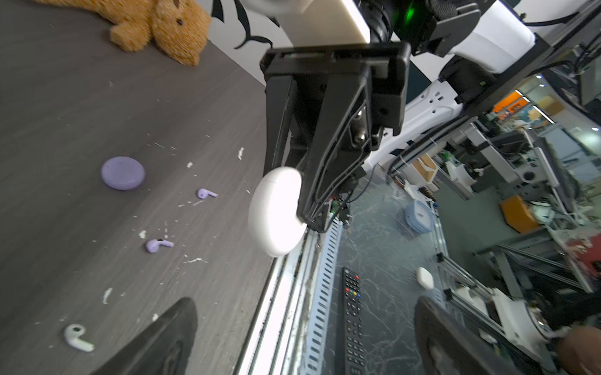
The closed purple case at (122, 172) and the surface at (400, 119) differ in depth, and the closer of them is the surface at (400, 119).
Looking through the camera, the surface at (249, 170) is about 47.9 centimeters away.
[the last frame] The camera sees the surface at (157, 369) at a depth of 7.6 centimeters.
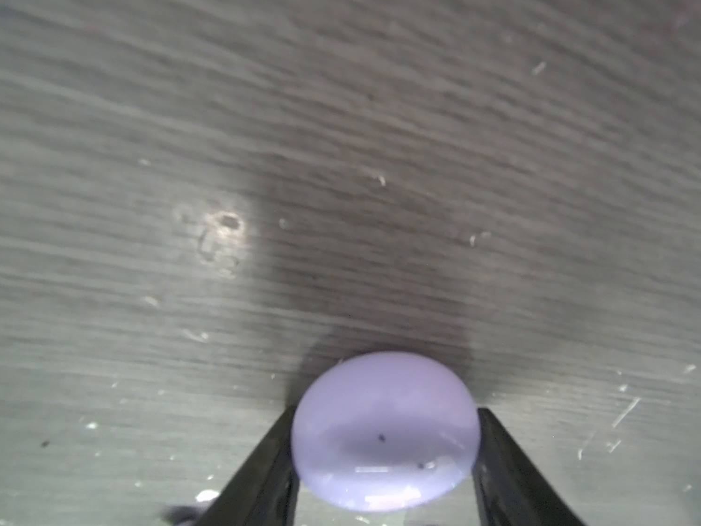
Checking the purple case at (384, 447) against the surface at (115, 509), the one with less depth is the purple case at (384, 447).
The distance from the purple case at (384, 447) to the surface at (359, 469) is 0.8 centimeters.
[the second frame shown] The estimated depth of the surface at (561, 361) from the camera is 8.8 centimeters.
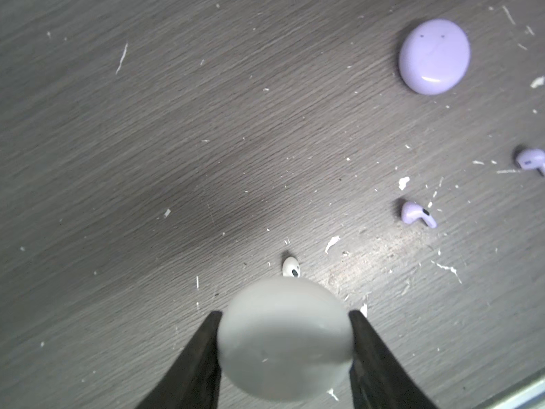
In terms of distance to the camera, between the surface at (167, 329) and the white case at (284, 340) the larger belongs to the surface at (167, 329).
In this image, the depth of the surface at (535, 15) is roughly 17.1 centimeters.
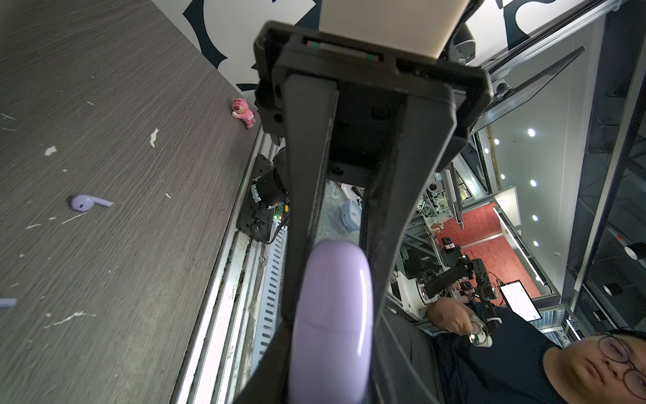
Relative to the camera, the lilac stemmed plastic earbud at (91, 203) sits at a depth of 23.9 centimeters.
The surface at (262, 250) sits 42.5 centimeters from the camera.
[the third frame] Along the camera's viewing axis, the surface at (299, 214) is 18.5 centimeters out.
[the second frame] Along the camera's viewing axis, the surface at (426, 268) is 7.0 centimeters out.
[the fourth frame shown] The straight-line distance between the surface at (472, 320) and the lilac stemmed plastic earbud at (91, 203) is 103.0 centimeters.
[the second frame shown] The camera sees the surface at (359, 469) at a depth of 7.3 centimeters.
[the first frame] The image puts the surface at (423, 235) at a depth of 74.8 centimeters.
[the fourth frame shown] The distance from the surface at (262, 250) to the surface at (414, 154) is 39.9 centimeters.
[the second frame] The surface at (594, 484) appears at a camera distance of 13.4 centimeters.
